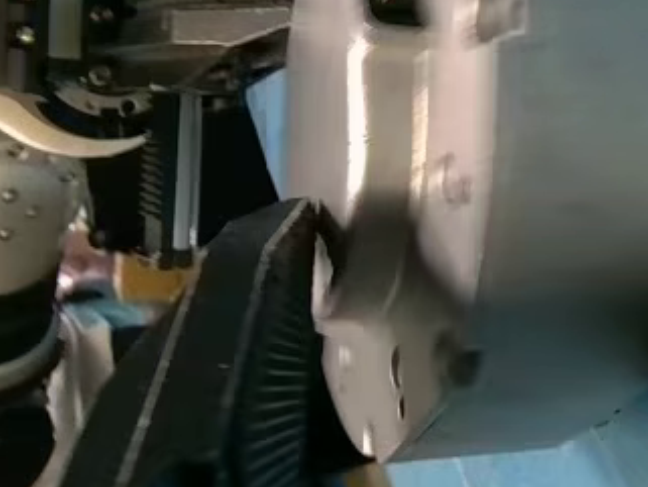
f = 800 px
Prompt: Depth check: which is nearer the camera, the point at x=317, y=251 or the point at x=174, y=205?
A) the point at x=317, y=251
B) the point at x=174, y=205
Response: A

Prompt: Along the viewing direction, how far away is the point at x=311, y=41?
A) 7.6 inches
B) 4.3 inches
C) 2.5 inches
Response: B

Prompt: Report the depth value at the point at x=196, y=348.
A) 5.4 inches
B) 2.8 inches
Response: B

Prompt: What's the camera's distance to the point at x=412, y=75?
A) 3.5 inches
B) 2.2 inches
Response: A

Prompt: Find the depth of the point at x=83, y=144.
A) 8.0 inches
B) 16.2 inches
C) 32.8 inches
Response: A

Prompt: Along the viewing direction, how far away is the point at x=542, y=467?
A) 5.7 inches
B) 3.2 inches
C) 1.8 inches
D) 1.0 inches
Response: A

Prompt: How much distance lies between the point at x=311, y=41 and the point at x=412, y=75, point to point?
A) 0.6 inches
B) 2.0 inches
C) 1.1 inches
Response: C

